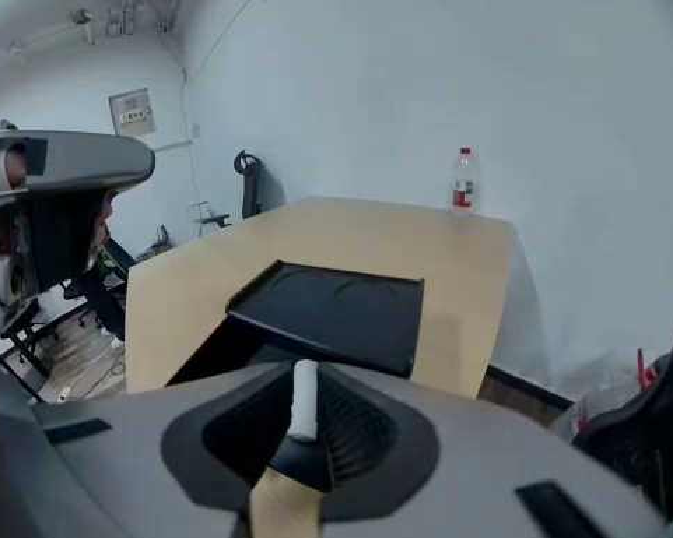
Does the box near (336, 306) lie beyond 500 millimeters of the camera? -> No
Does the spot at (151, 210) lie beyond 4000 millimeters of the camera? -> No
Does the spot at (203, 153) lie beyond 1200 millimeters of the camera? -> Yes
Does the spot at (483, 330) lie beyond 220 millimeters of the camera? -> Yes
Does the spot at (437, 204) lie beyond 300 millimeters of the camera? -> Yes
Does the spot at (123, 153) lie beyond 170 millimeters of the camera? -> No
